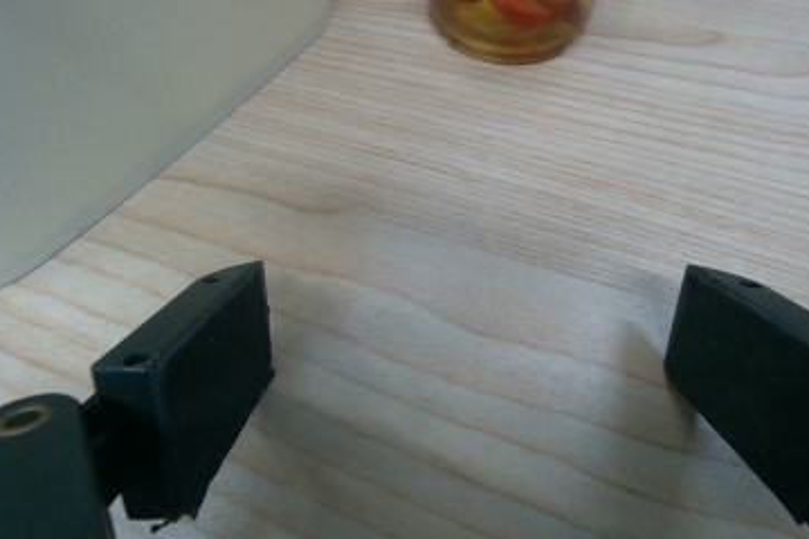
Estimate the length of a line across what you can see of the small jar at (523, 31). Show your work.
True size ≈ 3.8 cm
Opposite edges: (443, 31), (578, 31)
Size in the image = 578 − 443 = 135 px
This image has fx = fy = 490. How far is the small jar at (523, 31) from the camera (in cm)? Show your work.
Distance from the camera = focal length × true size ÷ size in the image = 490 × 3.8 ÷ 135 = 13.8 cm
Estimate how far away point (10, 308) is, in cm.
10.8
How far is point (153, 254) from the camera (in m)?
0.114
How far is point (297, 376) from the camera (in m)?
0.101
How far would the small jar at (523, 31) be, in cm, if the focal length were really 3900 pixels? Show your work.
Distance from the camera = focal length × true size ÷ size in the image = 3900 × 3.8 ÷ 135 = 109.8 cm
